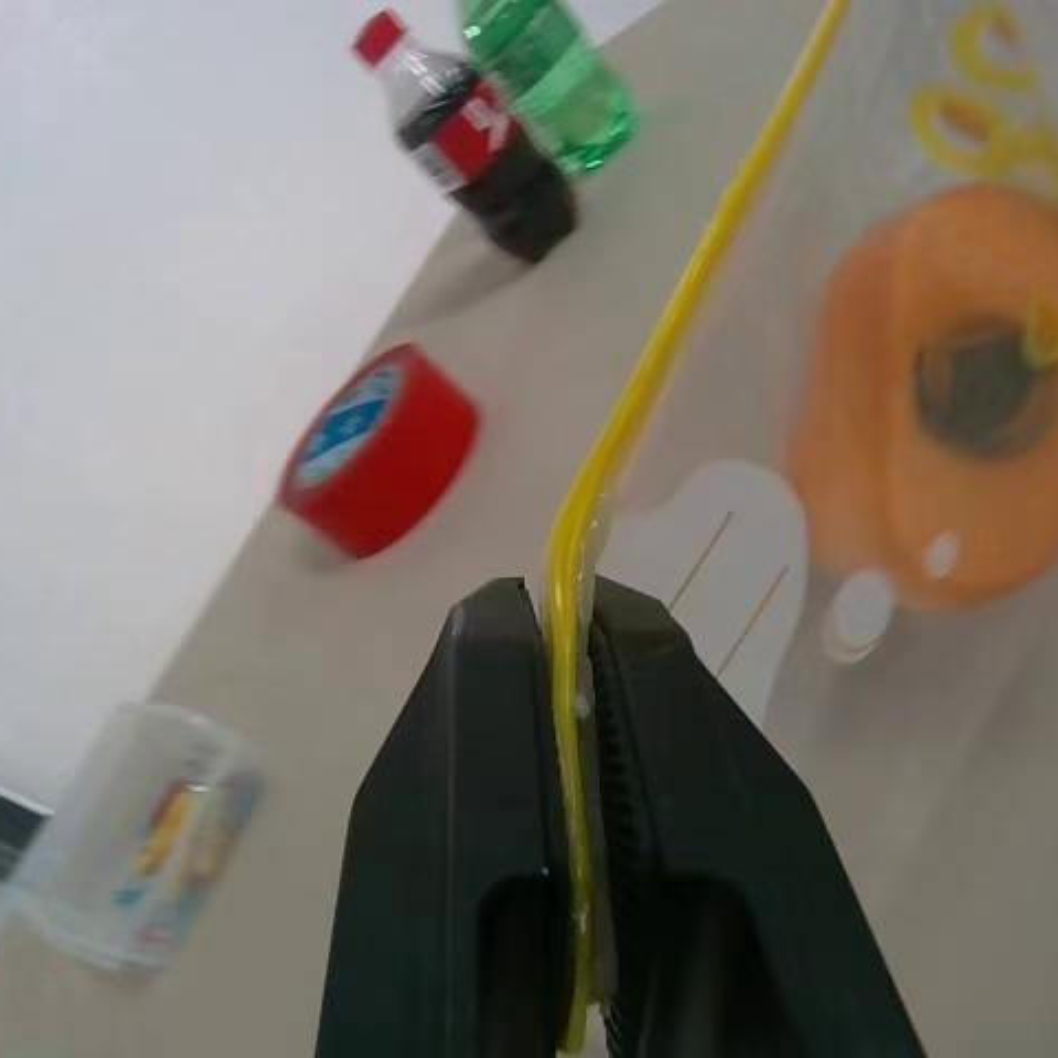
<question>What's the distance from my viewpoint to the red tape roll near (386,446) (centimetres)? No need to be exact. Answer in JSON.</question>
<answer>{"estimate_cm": 40}</answer>
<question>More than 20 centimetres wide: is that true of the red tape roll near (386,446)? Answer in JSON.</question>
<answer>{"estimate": false}</answer>
